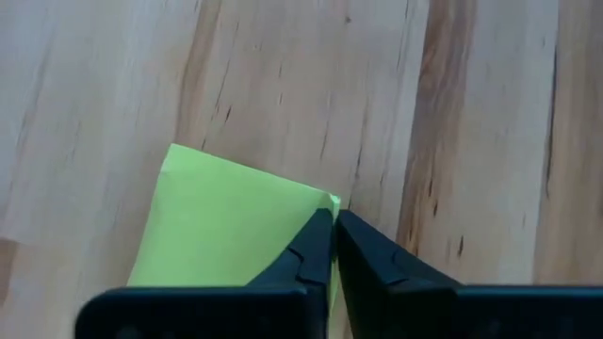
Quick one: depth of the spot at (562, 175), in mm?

94 millimetres.

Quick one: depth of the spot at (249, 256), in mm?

104 millimetres.

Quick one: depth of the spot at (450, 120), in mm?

102 millimetres.

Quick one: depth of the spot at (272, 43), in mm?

117 millimetres.

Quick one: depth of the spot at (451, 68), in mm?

103 millimetres.

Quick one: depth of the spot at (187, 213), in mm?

108 millimetres.

